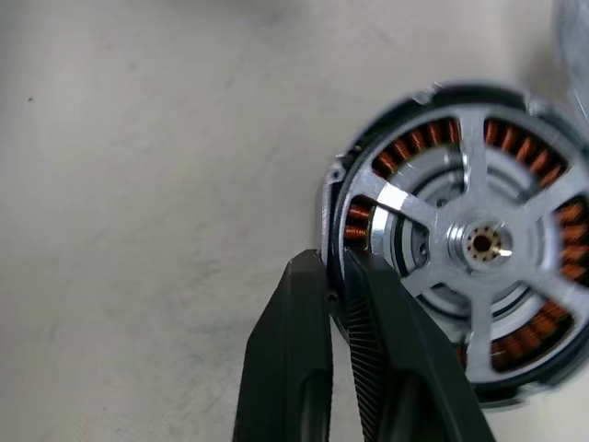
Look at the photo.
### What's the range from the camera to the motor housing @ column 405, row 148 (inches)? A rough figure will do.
4in

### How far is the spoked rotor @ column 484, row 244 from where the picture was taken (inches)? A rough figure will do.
4in

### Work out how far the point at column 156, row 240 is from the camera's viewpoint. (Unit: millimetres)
107mm

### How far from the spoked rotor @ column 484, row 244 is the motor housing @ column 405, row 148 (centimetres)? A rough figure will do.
3cm

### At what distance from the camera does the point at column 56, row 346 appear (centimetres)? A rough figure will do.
10cm

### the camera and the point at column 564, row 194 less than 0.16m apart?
Yes

